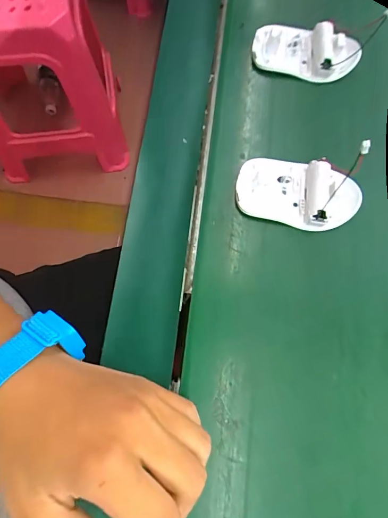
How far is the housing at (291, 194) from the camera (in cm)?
28.2
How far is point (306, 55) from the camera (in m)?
0.319
